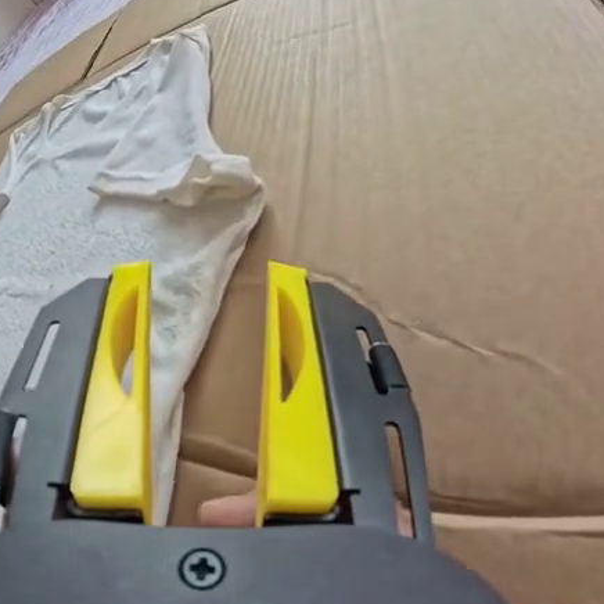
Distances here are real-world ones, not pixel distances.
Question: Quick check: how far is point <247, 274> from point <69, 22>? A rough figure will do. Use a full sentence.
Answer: In the real scene, point <247, 274> and point <69, 22> are separated by 62 inches, point to point.

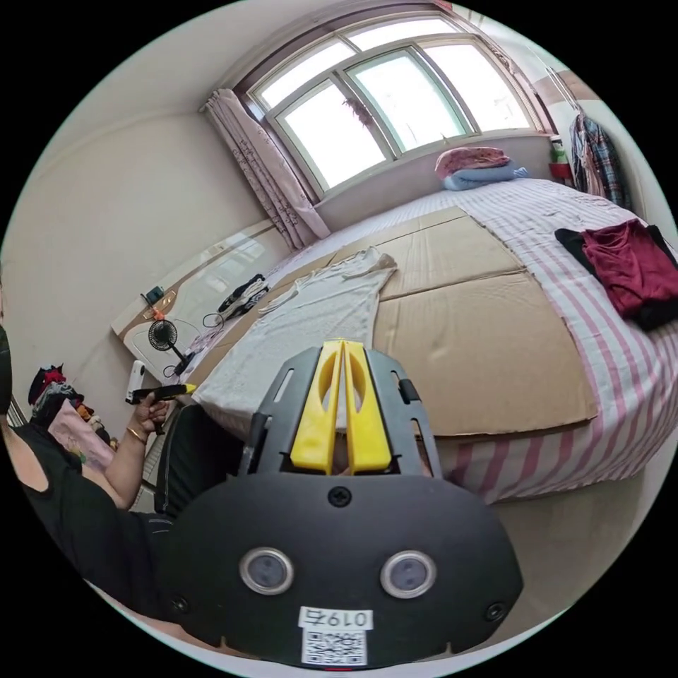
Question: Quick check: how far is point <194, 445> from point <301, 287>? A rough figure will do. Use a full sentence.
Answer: In the real scene, point <194, 445> and point <301, 287> are separated by 36 inches, point to point.

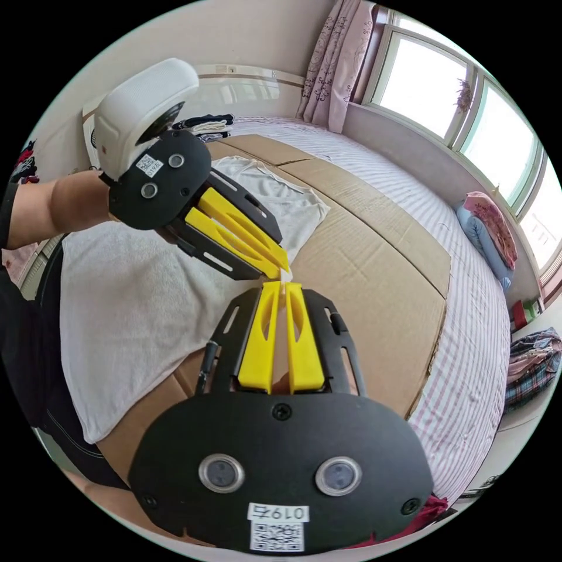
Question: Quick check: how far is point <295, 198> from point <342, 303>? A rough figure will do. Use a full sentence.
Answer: In the real scene, point <295, 198> and point <342, 303> are separated by 14 inches, point to point.

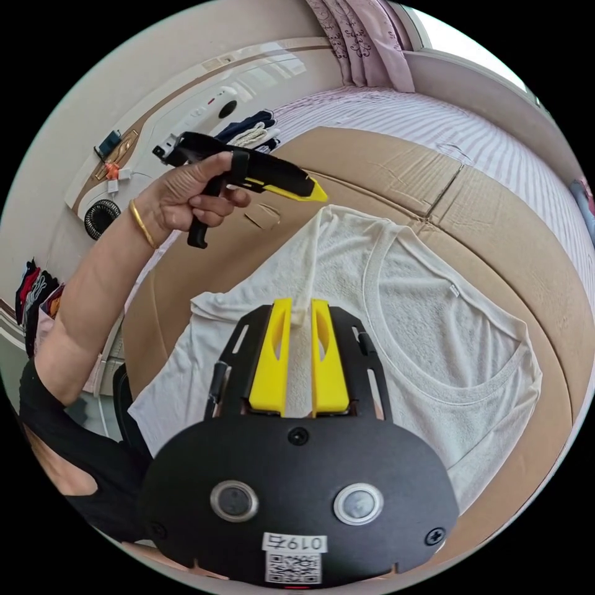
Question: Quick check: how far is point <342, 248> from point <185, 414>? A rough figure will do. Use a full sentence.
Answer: In the real scene, point <342, 248> and point <185, 414> are separated by 18 inches, point to point.

